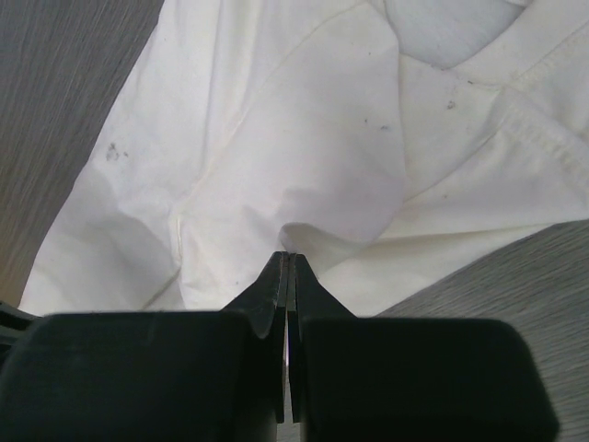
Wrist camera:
which nearer the spot at pixel (106, 142) or the spot at pixel (346, 121): the spot at pixel (346, 121)
which nearer the spot at pixel (216, 26) or the spot at pixel (149, 116): the spot at pixel (216, 26)
which nearer the spot at pixel (214, 412) or the spot at pixel (68, 70): the spot at pixel (214, 412)
line length the spot at pixel (346, 121) to the spot at pixel (106, 142): 201 mm
the spot at pixel (400, 304) depth estimate: 217 mm
